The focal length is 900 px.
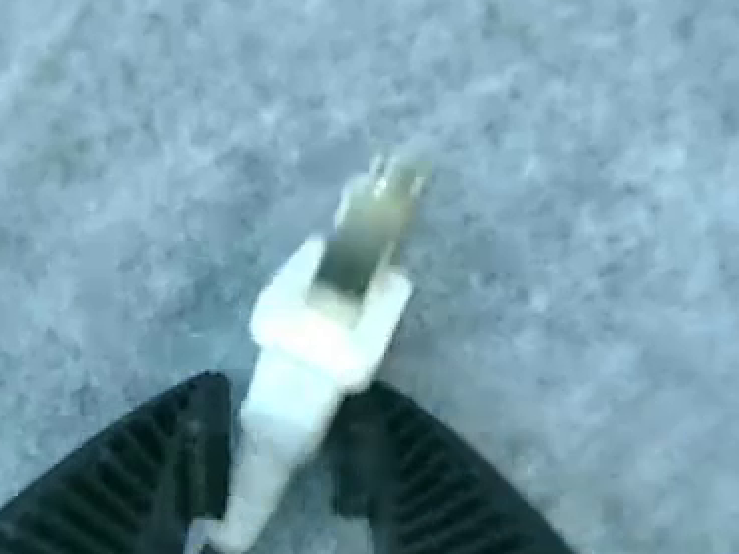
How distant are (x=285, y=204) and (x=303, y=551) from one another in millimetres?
54

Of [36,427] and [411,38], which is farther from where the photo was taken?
[36,427]

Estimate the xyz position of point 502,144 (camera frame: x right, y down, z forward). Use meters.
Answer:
(0.016, -0.016, 0.109)

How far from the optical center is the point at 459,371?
0.121 m

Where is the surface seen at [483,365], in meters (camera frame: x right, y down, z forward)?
(0.015, 0.012, 0.121)

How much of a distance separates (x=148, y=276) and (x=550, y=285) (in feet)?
0.174

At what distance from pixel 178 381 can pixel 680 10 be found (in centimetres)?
8.0

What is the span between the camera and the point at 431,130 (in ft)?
0.359

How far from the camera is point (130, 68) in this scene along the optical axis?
110 mm

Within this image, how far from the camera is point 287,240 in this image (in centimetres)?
11.7

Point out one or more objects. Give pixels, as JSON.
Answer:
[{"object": "white plug", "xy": [321, 321]}]

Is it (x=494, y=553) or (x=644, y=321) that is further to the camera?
(x=644, y=321)

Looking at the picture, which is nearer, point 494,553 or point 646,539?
point 494,553

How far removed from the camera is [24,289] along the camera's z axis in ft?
0.405

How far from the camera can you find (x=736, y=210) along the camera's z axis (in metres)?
0.110

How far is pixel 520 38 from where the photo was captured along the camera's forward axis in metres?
0.104

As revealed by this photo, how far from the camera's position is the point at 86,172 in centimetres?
11.6

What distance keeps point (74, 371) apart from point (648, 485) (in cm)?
8.1
